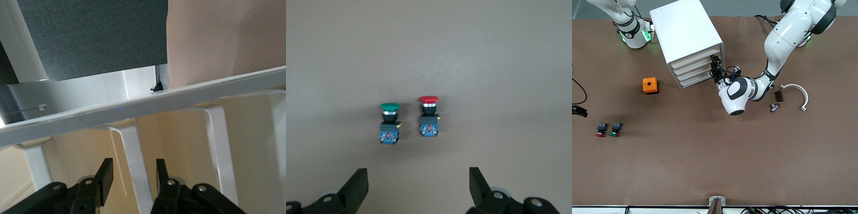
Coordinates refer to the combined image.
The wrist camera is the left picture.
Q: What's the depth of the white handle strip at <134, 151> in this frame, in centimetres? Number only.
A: 12.4
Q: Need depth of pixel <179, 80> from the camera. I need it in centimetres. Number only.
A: 48.0
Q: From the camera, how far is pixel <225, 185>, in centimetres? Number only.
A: 13.6
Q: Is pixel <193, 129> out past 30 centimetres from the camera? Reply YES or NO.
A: NO
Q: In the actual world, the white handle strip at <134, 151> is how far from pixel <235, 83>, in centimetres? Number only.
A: 8.6
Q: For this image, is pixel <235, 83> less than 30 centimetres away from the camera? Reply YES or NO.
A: YES
